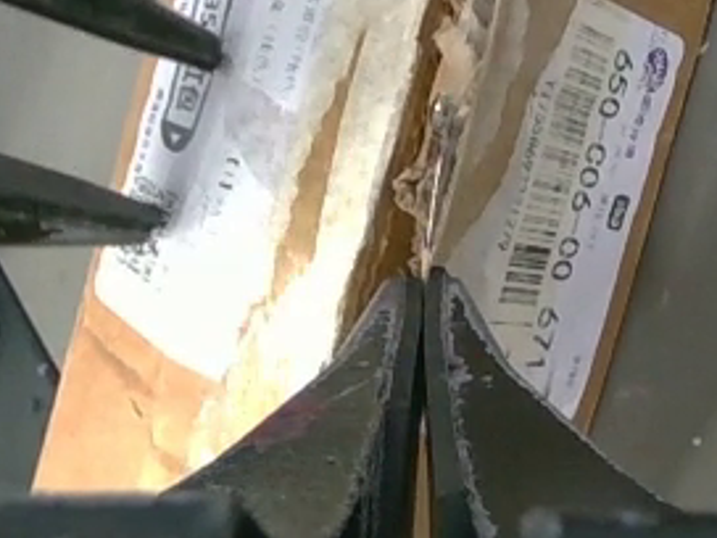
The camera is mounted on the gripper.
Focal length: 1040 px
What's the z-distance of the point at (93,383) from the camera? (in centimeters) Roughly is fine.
19 cm
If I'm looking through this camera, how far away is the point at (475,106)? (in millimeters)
149 mm
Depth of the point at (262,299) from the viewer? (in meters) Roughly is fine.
0.16 m
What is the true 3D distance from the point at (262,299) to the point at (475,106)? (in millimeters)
44 mm
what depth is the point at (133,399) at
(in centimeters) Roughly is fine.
18 cm
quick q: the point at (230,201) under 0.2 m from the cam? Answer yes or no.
yes
